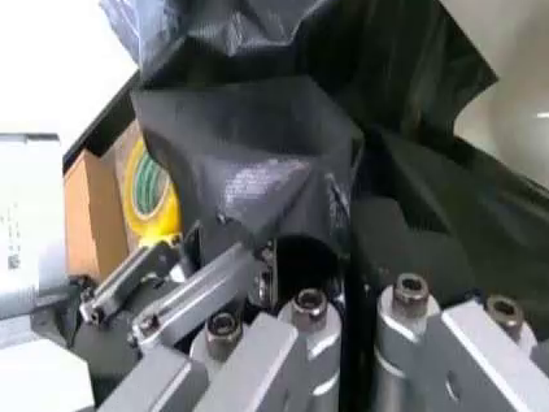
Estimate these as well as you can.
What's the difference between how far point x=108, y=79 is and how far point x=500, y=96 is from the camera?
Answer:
25.8cm
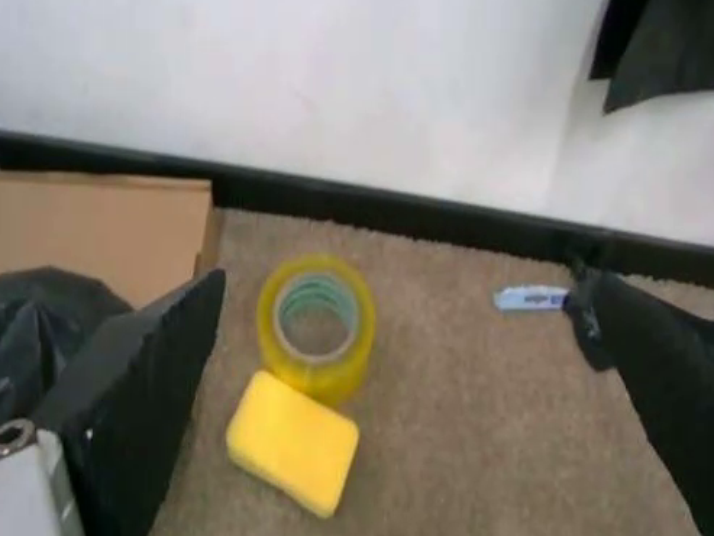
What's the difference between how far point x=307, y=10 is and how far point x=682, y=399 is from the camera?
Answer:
35.1cm
